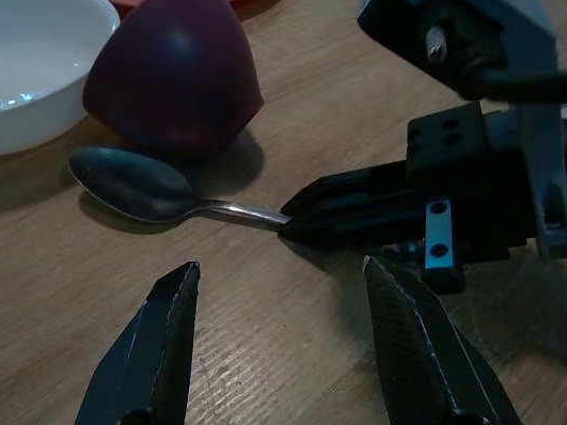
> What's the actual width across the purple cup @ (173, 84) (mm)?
87 mm wide.
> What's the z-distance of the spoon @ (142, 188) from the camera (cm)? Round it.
Somewhere near 23 cm.
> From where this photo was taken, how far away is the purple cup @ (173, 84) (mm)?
212 mm, roughly.
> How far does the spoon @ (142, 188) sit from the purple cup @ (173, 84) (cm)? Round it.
Looks like 5 cm.
